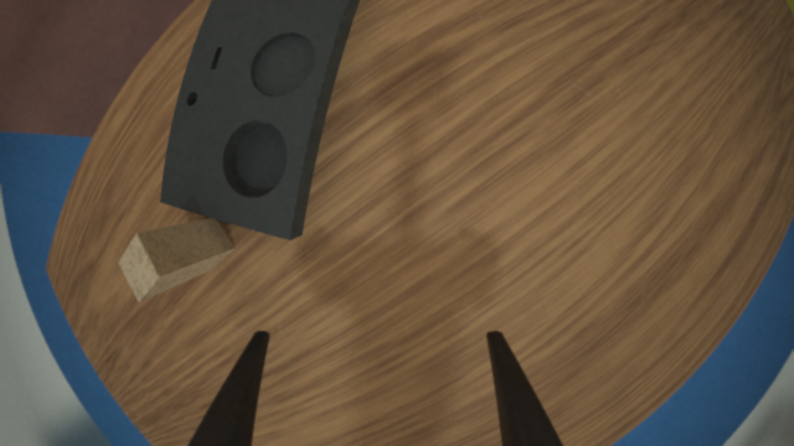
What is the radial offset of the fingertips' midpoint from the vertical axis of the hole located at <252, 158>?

124 millimetres

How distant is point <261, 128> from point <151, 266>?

124 millimetres

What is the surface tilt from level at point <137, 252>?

1 degree

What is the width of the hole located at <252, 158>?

53 millimetres

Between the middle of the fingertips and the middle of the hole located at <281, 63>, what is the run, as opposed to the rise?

166 millimetres

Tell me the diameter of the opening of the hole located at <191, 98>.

12 millimetres

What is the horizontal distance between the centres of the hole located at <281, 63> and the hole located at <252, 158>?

69 millimetres

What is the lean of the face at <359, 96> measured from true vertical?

90 degrees

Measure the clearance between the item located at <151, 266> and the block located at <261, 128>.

4 millimetres

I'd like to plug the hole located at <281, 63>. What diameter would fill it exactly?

50 millimetres

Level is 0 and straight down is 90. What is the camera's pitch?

82 degrees

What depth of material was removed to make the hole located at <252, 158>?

18 millimetres

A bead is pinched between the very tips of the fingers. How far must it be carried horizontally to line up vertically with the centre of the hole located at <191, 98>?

207 millimetres

